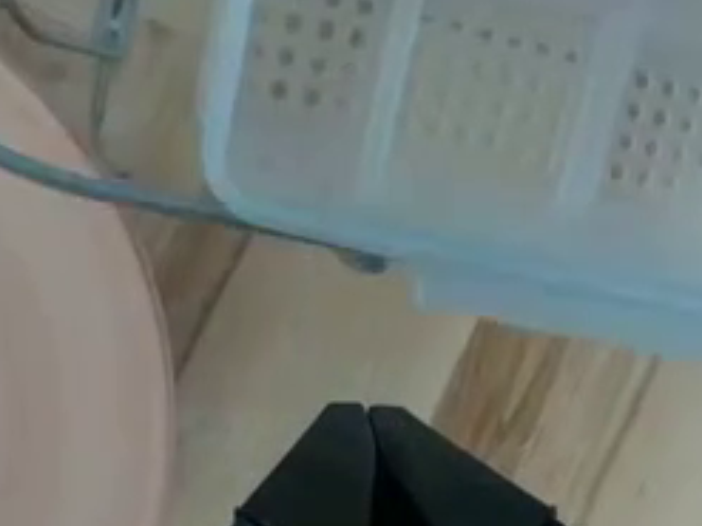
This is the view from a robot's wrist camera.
**Question:** What's the 3D distance the surface at 69,376 to the surface at 305,291?
**Answer:** 6.6 cm

**Question:** how far away is the surface at 27,277 from the camera in this shot
**Answer:** 22.6 cm

**Question:** The surface at 632,493 nearer to the lens than the surface at 69,376?
**Answer:** no

**Question:** Please report the distance between the lens and the surface at 305,291.
**Answer:** 25.1 cm

**Question:** I'm checking: the surface at 291,385 further than 40 cm from the camera?
**Answer:** no

